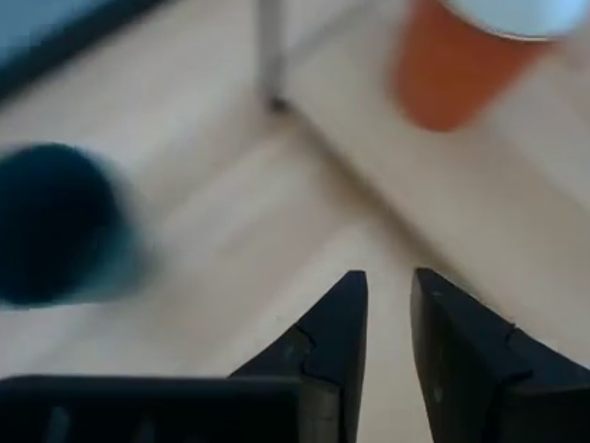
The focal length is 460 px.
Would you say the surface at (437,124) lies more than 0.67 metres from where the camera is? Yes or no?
no

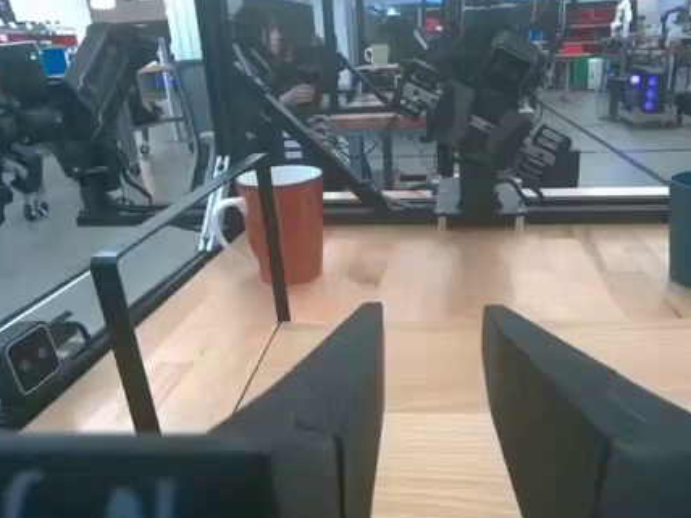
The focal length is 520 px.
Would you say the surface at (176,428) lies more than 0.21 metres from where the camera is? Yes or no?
yes

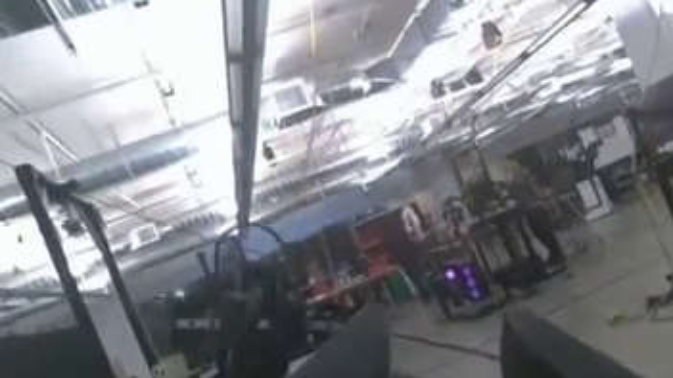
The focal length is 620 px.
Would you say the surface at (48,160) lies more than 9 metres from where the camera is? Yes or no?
no

